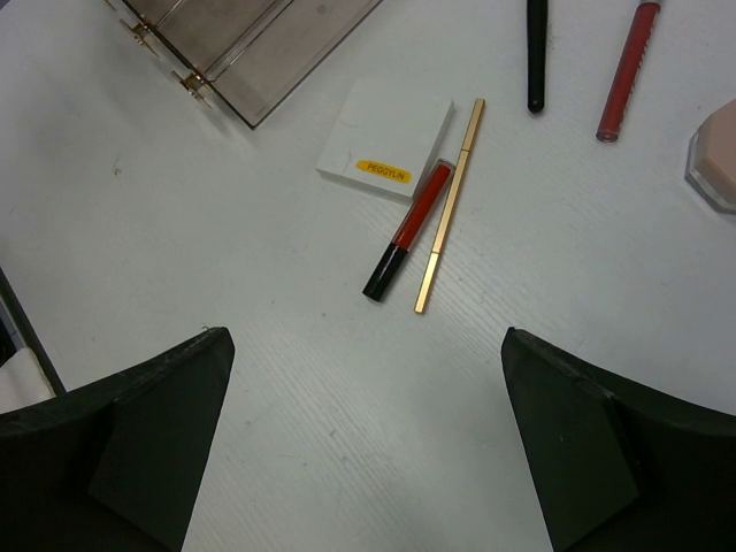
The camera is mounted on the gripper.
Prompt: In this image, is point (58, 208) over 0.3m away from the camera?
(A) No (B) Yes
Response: (B)

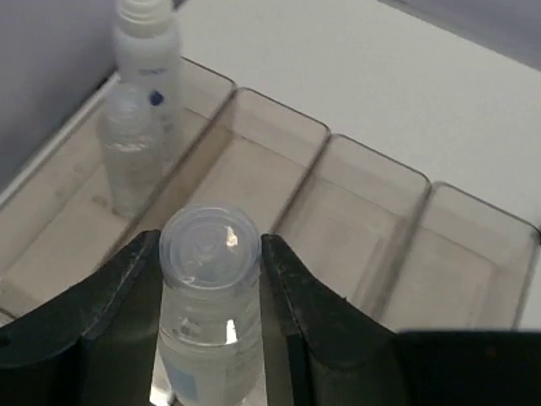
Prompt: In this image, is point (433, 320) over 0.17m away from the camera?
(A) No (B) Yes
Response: (B)

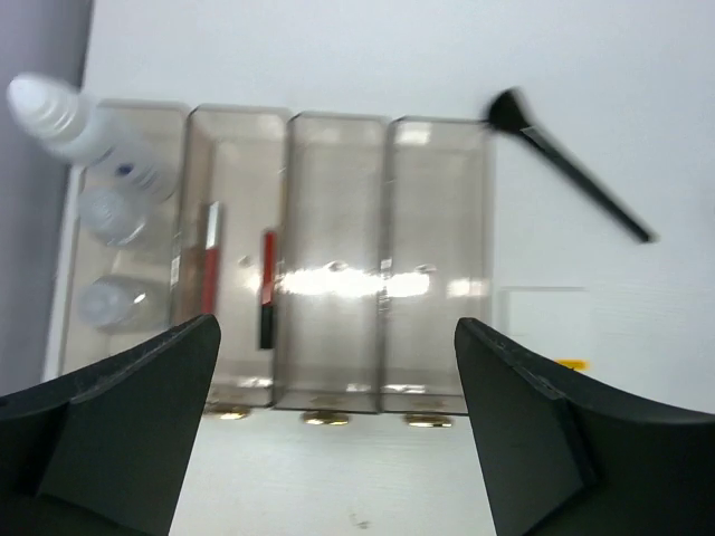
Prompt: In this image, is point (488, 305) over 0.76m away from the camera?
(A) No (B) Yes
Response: (A)

